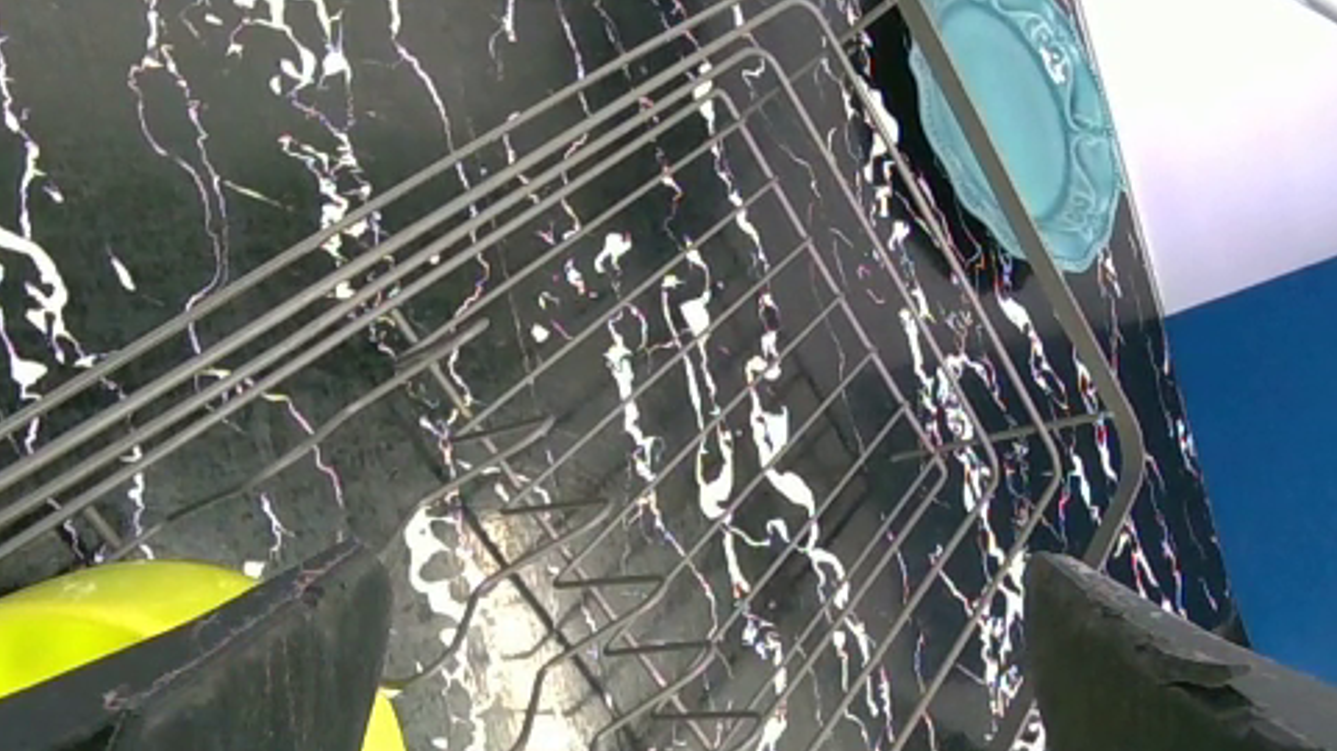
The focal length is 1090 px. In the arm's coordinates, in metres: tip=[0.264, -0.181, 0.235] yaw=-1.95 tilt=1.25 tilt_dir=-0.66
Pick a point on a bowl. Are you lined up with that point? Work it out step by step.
Bowl: at (54, 632)
Spot straight below the gripper: (211, 651)
Gap right in the image ≈ -0.056 m
Gap up in the image ≈ -0.004 m
Image right, in the arm's axes = (cos(yaw), sin(yaw)) = (cos(-1.95), sin(-1.95)) = (-0.370, -0.929)
Image up, in the arm's axes = (-sin(yaw), cos(yaw)) = (0.929, -0.370)
Move = gap right · image right + gap up · image up = -0.056 · (-0.370, -0.929) + (-0.004) · (0.929, -0.370) = (0.017, 0.054) m
New position = tip + move = (0.264, -0.181) + (0.017, 0.054) = (0.281, -0.127) m
Distance to move = √(0.017² + 0.054²) = 0.057 m
Lined up (within 0.02 m)? 0.057 ≥ 0.02, so no
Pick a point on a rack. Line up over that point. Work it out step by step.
Rack: at (662, 424)
Spot straight below the gripper: (211, 651)
Gap right in the image ≈ 0.161 m
Gap up in the image ≈ 0.101 m
Image right, in the arm's axes = (cos(yaw), sin(yaw)) = (cos(-1.95), sin(-1.95)) = (-0.370, -0.929)
Image up, in the arm's axes = (-sin(yaw), cos(yaw)) = (0.929, -0.370)
Move = gap right · image right + gap up · image up = 0.161 · (-0.370, -0.929) + 0.101 · (0.929, -0.370) = (0.034, -0.187) m
New position = tip + move = (0.264, -0.181) + (0.034, -0.187) = (0.298, -0.368) m
Distance to move = √(0.034² + (-0.187)²) = 0.190 m
Lined up already (within 0.02 m)? 0.190 ≥ 0.02, so no
